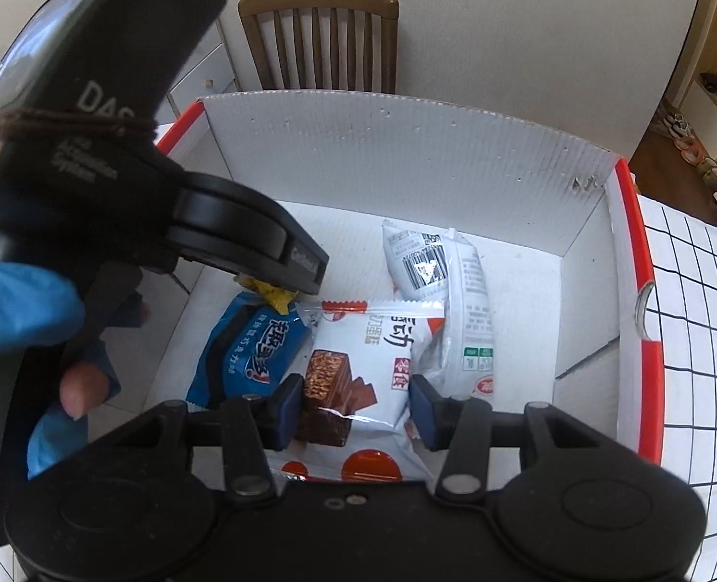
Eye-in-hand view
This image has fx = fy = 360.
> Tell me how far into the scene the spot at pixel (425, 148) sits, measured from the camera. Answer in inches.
8.1 inches or so.
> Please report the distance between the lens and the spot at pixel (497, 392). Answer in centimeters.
Somewhere near 20.4 centimeters.
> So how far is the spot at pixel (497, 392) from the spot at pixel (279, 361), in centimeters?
I get 13.5 centimeters.
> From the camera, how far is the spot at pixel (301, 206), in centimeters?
Estimated at 28.3 centimeters.
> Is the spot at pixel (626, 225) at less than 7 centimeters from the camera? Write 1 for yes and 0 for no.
0
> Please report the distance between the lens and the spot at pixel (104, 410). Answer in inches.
About 6.2 inches.
